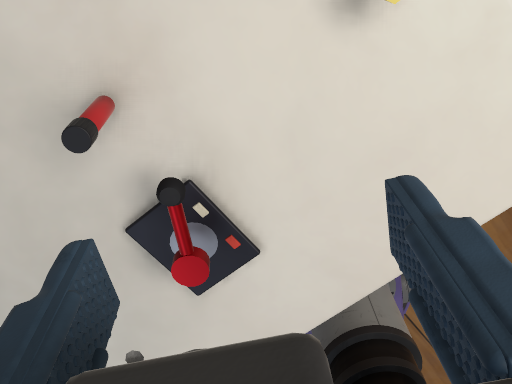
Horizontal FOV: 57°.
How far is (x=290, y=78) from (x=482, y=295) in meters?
0.300

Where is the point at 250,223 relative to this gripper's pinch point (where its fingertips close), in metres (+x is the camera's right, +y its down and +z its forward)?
(-0.002, 0.012, 0.277)

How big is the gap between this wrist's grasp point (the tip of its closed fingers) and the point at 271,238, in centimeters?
28.7

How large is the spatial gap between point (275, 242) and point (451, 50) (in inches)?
8.72

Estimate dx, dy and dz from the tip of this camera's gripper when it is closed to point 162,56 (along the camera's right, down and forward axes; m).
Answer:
(-0.068, -0.121, 0.205)

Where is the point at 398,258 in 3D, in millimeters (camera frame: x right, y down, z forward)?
(46, 21, 150)

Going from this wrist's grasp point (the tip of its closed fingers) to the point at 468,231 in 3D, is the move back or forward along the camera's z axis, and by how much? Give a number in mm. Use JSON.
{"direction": "back", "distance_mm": 42}

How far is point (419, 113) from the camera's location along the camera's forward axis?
39.3cm

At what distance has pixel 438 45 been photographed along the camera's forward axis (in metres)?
0.368

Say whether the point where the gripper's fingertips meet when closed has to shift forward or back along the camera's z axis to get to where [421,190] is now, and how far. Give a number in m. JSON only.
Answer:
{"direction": "back", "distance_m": 0.020}

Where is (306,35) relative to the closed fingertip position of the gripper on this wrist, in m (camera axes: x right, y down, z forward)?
(0.042, -0.137, 0.202)

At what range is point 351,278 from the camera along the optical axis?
1.536 feet

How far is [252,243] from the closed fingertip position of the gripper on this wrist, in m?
0.281

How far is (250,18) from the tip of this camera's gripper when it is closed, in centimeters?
24.4

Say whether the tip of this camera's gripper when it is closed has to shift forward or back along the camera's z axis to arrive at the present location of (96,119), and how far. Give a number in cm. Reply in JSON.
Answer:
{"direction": "forward", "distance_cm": 17.4}

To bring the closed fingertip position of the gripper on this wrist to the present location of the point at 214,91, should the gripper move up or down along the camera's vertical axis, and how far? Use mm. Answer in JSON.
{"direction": "up", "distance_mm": 98}

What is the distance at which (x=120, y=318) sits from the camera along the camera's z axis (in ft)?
1.568

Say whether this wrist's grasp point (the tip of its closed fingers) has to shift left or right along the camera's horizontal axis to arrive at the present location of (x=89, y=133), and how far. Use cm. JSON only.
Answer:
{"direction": "left", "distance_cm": 10.5}

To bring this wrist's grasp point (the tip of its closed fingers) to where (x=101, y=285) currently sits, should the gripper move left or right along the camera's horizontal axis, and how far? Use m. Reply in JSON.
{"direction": "left", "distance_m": 0.046}
